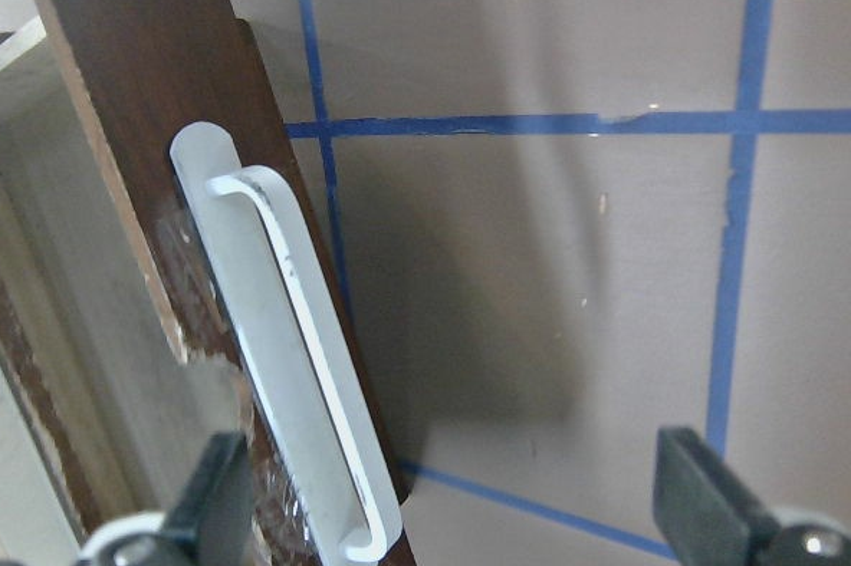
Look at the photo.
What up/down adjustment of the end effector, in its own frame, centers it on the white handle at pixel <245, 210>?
Up 1.7 in.
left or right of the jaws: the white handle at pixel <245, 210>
Left.
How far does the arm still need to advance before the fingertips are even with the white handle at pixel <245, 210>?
3.9 in.
